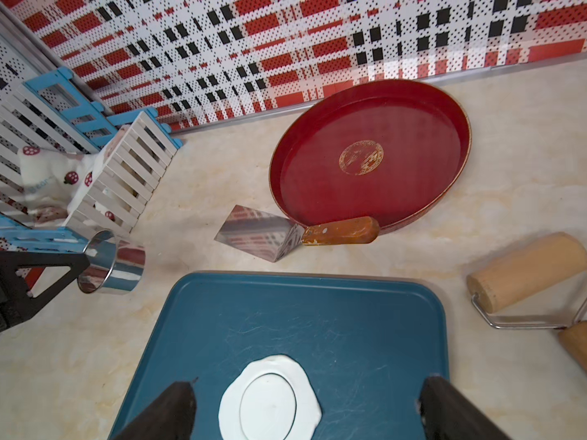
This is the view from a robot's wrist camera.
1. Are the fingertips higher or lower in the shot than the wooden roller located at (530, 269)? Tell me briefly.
The fingertips are lower in the shot.
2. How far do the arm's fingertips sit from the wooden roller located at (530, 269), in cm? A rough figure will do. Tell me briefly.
approx 26 cm
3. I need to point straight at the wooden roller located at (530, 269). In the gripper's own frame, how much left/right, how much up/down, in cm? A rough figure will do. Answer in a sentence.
It's 21 cm to the right and 5 cm down in the gripper's frame.
